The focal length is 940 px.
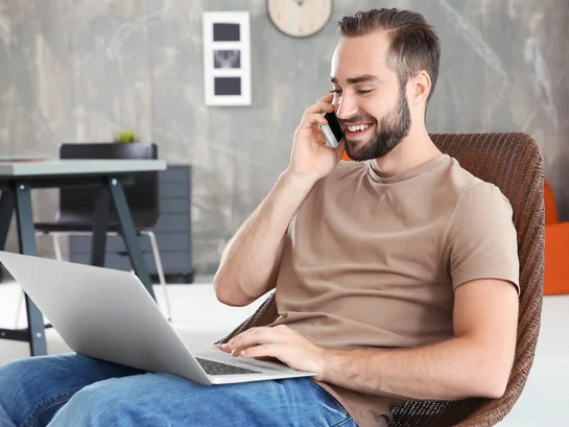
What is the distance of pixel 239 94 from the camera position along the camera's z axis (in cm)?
633

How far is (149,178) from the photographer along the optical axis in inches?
197

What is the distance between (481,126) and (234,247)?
4842 millimetres

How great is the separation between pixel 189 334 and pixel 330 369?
9.09 ft

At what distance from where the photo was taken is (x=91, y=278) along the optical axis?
1.37 metres

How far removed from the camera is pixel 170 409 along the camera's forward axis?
1.27m

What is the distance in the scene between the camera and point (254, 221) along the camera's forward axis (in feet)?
5.82

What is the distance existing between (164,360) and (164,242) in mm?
4630

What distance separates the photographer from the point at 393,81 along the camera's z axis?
1650 mm

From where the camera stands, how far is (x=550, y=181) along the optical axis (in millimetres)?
6407

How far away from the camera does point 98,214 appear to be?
13.7 ft

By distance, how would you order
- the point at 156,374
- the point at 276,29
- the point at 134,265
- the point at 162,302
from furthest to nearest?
the point at 276,29
the point at 162,302
the point at 134,265
the point at 156,374

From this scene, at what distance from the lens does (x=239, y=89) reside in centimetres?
632

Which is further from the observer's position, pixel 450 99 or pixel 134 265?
pixel 450 99

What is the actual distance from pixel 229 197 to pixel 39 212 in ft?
4.23

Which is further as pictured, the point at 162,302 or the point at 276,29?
the point at 276,29

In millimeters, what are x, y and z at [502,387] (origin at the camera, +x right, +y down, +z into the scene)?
(326, 261, 1405)

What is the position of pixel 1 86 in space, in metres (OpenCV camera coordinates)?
(-1.90, -0.86, 6.35)

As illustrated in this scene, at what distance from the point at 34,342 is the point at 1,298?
2.34 metres

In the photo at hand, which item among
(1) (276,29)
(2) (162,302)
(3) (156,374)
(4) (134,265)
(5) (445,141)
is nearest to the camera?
(3) (156,374)

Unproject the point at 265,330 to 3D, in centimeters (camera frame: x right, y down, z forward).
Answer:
(-3, 18, 147)

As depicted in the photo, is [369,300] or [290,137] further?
[290,137]

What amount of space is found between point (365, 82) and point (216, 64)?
478 cm
